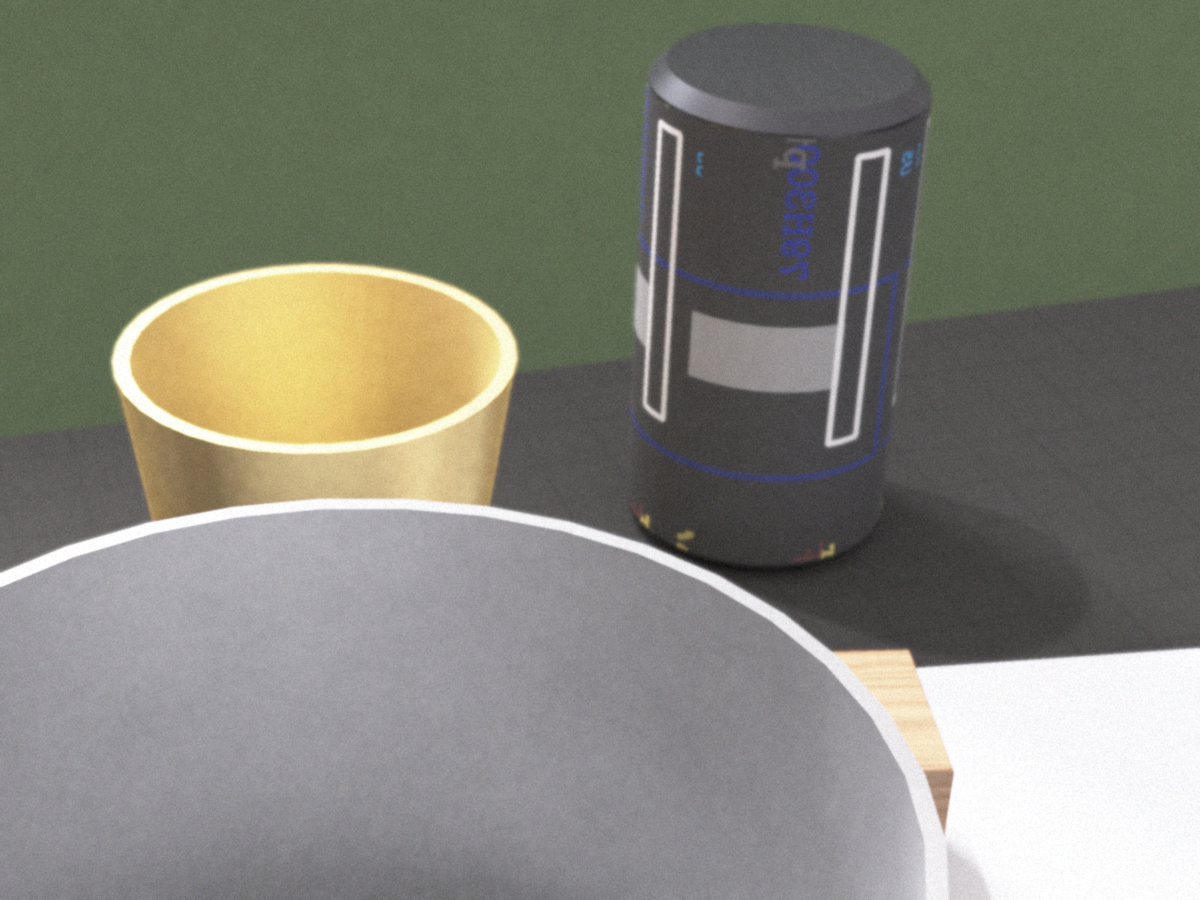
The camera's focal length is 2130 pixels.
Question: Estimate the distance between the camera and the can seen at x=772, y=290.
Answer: The camera is separated from the can seen at x=772, y=290 by 0.487 m.

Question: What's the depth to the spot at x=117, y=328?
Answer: Along the camera's viewing axis, the spot at x=117, y=328 is 0.837 m out.

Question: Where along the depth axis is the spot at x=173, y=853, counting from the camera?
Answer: The spot at x=173, y=853 lies at roughly 0.395 m from the camera.

